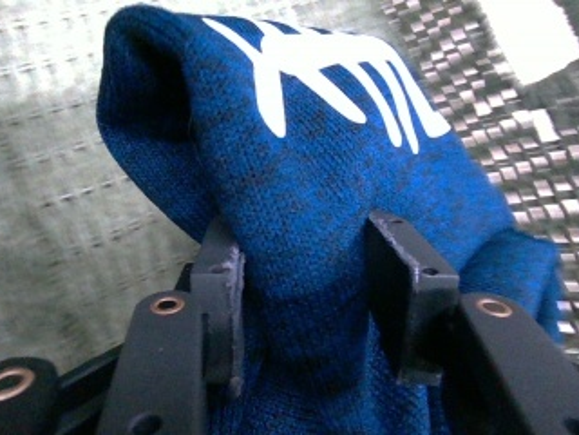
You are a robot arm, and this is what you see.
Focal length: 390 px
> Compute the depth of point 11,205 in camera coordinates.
~17 cm
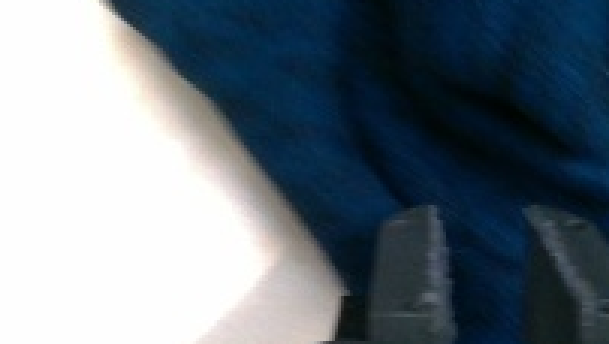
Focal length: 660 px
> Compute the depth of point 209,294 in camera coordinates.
~13 cm
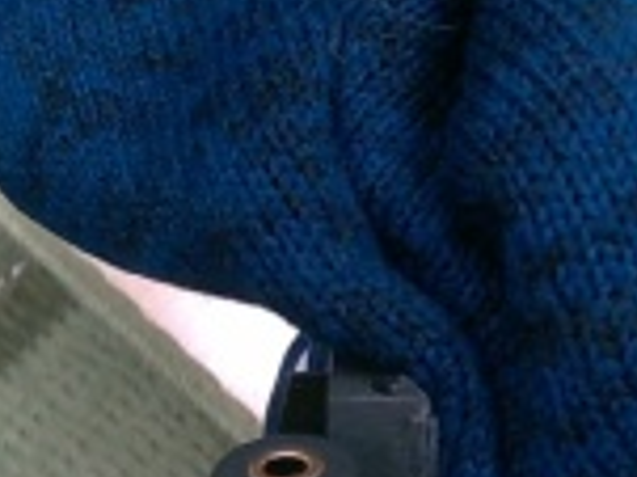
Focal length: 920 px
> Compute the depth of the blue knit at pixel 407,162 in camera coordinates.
~8 cm
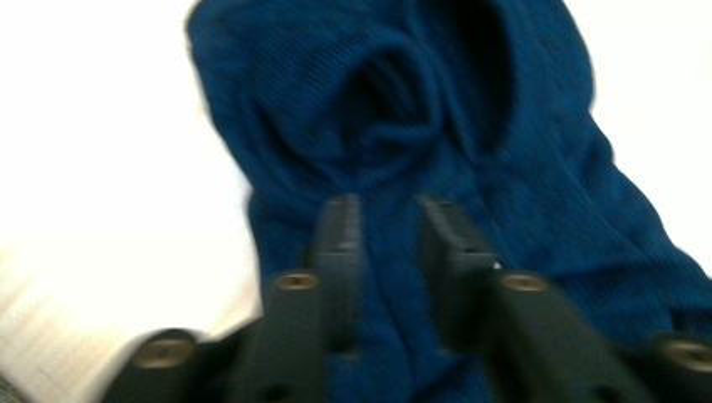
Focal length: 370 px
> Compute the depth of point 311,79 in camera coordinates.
~17 cm
